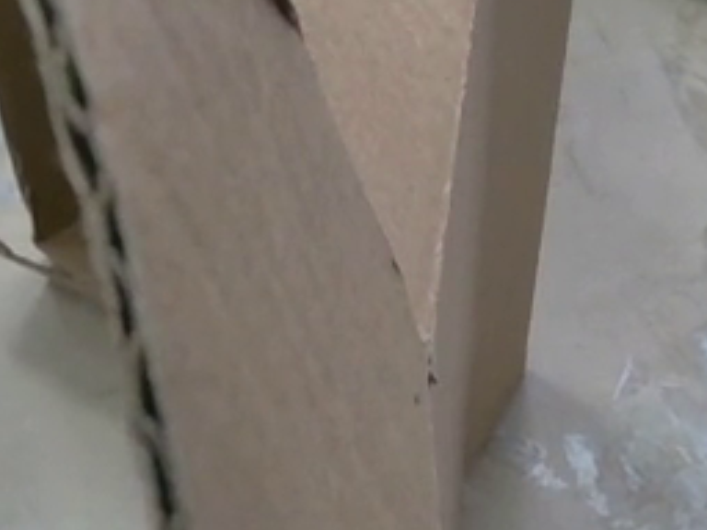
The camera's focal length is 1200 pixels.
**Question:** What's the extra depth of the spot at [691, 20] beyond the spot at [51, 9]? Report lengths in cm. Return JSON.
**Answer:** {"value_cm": 51.7}

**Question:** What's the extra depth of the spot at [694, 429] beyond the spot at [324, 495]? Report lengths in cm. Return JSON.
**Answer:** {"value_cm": 33.7}

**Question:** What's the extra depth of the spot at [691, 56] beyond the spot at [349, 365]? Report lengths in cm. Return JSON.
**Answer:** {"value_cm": 47.5}

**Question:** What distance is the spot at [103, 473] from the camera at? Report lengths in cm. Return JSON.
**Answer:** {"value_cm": 41.2}

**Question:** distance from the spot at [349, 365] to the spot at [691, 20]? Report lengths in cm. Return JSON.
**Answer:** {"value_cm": 53.4}

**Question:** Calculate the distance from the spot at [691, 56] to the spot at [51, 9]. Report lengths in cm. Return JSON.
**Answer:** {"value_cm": 53.4}

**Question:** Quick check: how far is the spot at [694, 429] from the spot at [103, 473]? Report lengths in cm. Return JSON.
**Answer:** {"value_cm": 20.5}

